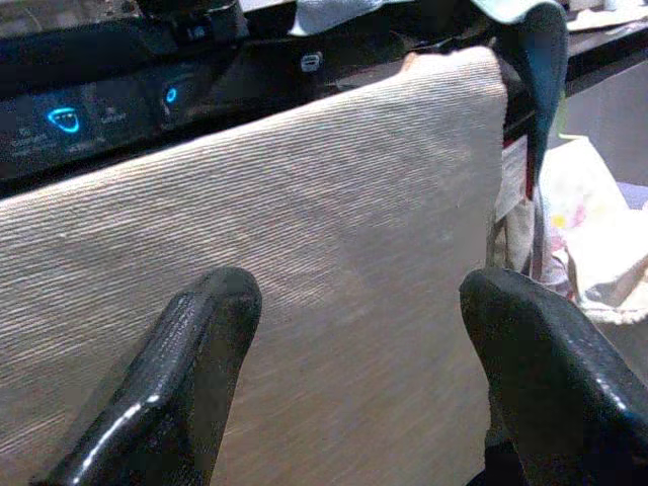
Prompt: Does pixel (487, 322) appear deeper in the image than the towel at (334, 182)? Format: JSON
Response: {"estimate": false}

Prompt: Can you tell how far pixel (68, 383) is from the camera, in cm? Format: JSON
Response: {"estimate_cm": 13.6}

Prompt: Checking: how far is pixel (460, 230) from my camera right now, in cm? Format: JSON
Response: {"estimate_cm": 25.1}

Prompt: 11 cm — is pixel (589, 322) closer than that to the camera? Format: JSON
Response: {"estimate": true}

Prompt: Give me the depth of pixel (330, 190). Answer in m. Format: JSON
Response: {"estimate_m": 0.184}

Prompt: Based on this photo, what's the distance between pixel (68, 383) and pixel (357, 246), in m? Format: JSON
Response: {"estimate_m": 0.126}

